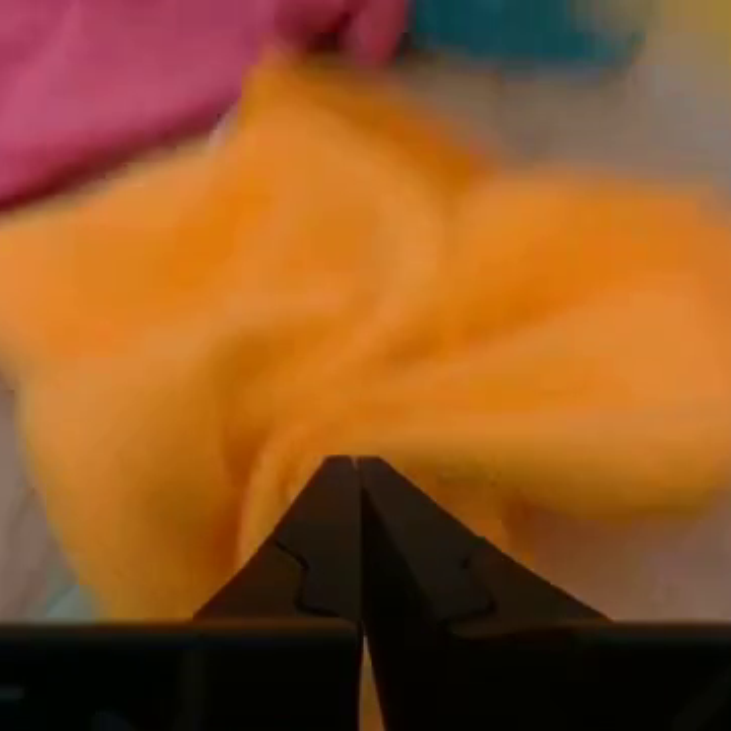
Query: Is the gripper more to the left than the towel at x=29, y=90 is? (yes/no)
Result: no
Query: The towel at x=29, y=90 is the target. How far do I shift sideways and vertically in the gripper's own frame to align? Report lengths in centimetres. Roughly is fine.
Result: Move the gripper 13 centimetres to the left and 7 centimetres up.
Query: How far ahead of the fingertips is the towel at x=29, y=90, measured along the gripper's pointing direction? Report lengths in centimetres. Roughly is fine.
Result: 21 centimetres more.
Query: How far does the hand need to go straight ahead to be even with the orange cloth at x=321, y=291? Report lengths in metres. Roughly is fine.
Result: Close to 0.07 metres.
